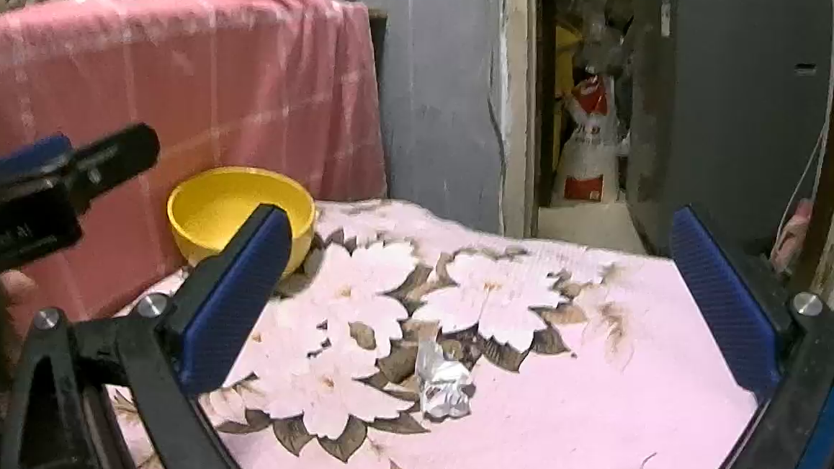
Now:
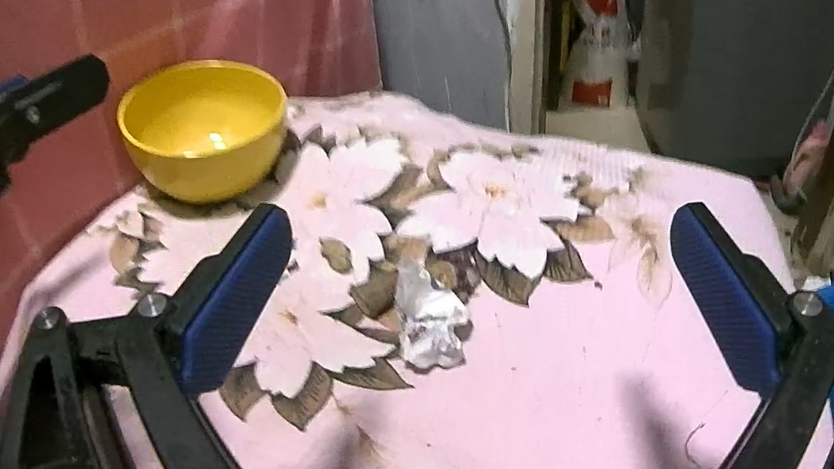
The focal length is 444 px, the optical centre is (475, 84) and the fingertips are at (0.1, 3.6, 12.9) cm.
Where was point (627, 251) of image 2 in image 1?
[597, 330]
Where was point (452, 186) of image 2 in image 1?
[457, 282]
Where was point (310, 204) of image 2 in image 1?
[338, 295]
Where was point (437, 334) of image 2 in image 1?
[449, 392]
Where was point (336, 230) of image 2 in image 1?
[361, 315]
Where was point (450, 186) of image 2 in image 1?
[455, 282]
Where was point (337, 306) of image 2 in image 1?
[366, 374]
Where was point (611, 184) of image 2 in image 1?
[587, 279]
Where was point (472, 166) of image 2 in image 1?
[473, 266]
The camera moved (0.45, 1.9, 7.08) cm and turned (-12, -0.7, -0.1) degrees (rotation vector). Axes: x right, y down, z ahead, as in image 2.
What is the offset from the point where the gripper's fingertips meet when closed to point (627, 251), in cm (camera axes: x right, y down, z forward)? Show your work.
In image 1: (597, 330)
Lens distortion: too large to triangulate
Depth by eye ≈ 21.9 cm
Right of the camera ≈ 8.3 cm
Down from the camera ≈ 9.1 cm
From the fingertips = (right, down, depth) − fingertips = (8.3, 9.1, 21.9) − (0.1, 3.6, 12.9) = (8.2, 5.5, 9.0) cm
Would the fingertips close on that exact spot? no
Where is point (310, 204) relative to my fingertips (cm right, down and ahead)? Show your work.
In image 1: (338, 295)
Lens distortion: too large to triangulate
Depth by eye ≈ 28.5 cm
Right of the camera ≈ -11.4 cm
Down from the camera ≈ 8.3 cm
From the fingertips = (right, down, depth) − fingertips = (-11.4, 8.3, 28.5) − (0.1, 3.6, 12.9) = (-11.5, 4.7, 15.6) cm
Would the fingertips close on that exact spot? no
